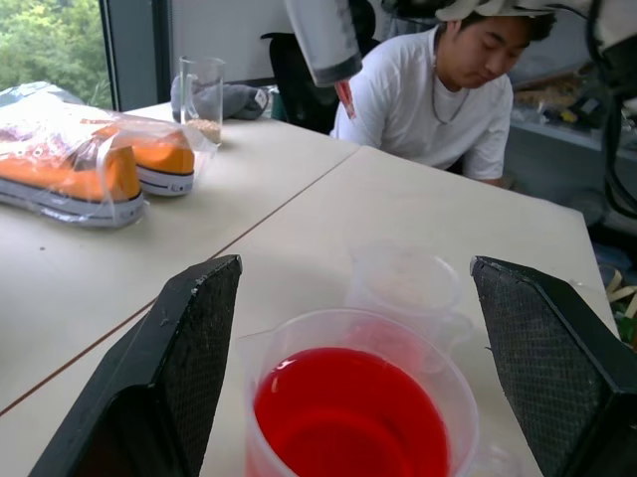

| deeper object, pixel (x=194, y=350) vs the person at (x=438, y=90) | The person at (x=438, y=90). |
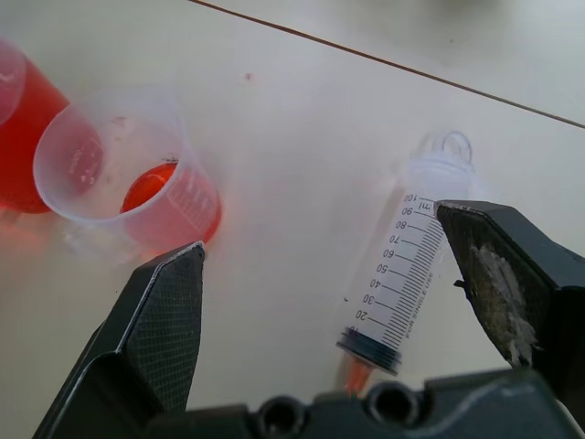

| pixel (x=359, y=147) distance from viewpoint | 25.4cm. |
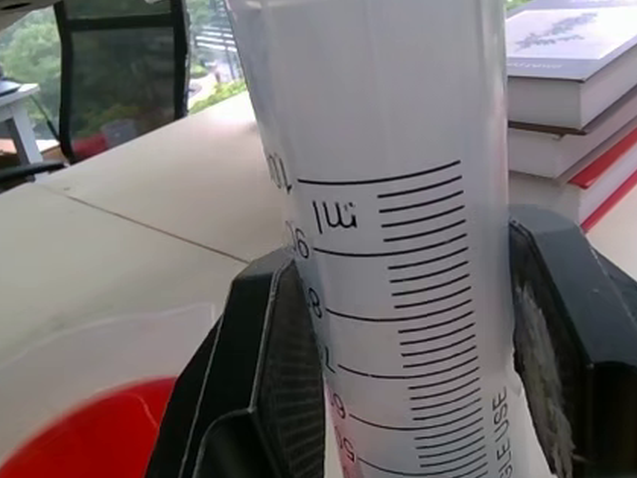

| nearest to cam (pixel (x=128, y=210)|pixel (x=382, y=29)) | Pixel (x=382, y=29). |
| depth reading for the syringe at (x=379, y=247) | 7.8cm. |
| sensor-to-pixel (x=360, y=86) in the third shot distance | 7.1cm. |
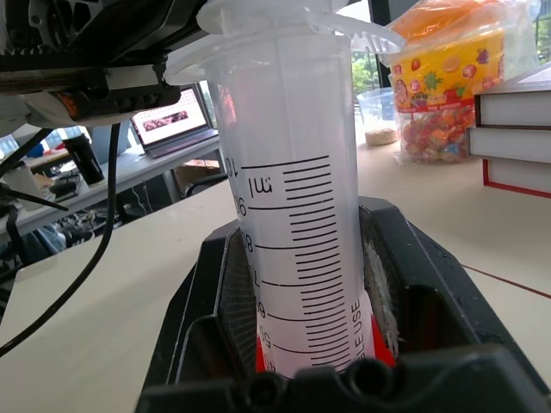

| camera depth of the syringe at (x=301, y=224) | 7.7cm. |
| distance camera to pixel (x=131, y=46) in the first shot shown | 98.4cm. |
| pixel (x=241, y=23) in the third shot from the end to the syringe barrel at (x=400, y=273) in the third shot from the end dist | 23.6cm. |
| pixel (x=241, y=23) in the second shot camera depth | 29.5cm. |
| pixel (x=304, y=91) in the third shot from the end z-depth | 27.2cm. |
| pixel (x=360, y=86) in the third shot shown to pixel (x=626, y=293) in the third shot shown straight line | 3.9cm. |
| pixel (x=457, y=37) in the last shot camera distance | 38.9cm. |
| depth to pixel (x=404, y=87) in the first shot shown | 91.3cm. |
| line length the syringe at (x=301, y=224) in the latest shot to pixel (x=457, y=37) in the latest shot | 42.7cm. |
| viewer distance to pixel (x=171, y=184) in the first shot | 43.3cm. |
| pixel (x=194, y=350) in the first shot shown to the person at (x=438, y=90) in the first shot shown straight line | 98.3cm. |
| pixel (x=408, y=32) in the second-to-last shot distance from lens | 6.9cm. |
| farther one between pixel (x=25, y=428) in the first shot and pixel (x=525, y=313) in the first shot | Pixel (x=25, y=428) in the first shot. |
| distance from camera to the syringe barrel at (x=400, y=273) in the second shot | 20.9cm. |
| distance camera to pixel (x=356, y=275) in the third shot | 8.1cm. |
